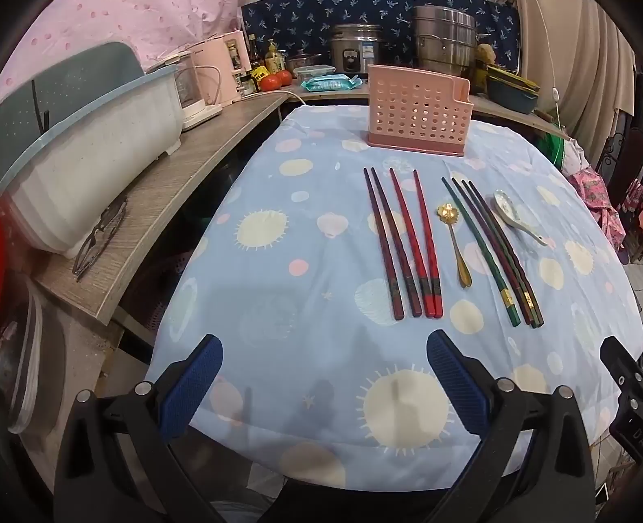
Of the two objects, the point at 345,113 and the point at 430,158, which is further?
the point at 345,113

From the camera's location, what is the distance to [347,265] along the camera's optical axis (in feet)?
0.80

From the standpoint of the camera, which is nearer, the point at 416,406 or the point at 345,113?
the point at 416,406

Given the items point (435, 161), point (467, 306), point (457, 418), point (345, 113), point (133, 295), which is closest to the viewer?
point (457, 418)

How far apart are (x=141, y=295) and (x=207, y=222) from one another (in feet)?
0.86

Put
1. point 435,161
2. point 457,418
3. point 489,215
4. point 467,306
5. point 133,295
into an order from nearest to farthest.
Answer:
point 457,418
point 467,306
point 489,215
point 435,161
point 133,295

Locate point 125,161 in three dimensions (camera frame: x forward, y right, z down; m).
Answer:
(0.284, -0.312, -0.158)

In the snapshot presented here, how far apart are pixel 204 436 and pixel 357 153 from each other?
1.406ft

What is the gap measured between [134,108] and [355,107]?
1.728 feet

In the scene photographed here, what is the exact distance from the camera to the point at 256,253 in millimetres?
265

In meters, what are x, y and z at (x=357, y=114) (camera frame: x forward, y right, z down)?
(0.529, 0.086, -0.357)

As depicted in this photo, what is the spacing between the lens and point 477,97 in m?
0.67

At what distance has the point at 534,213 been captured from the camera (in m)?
0.27

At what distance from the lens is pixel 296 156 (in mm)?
395

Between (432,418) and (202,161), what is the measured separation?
43.4 cm

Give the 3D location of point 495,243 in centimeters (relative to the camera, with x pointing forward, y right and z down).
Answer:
(24.1, 20.4, -2.1)

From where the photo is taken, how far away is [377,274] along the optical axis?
0.23m

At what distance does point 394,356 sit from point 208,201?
0.64 meters

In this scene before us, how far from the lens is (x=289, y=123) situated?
51.0 centimetres

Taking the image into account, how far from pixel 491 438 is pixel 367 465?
13.1 centimetres

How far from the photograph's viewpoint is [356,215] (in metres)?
0.29

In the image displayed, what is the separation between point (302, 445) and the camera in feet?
0.48

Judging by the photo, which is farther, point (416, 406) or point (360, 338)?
point (360, 338)
